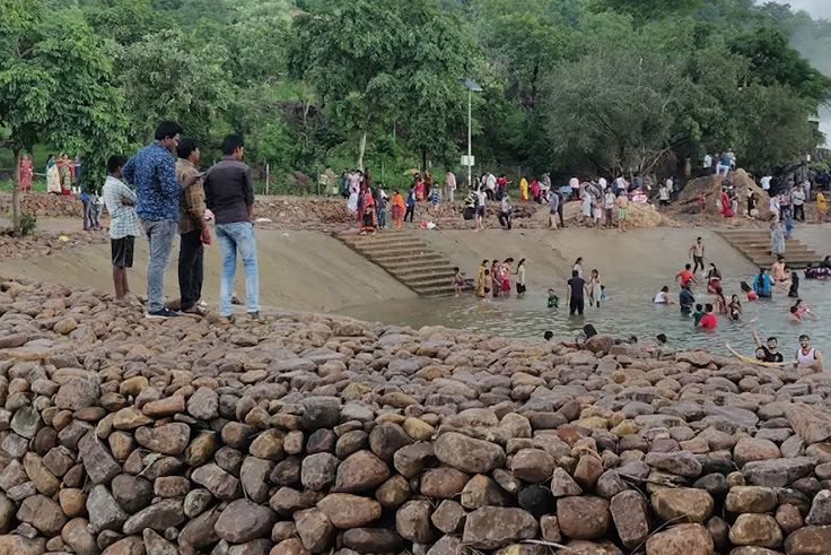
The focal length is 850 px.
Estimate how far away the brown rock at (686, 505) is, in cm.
366.4
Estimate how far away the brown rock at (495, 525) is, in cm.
389.5
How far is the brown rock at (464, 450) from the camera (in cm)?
409.8
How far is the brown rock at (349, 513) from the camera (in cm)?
418.4
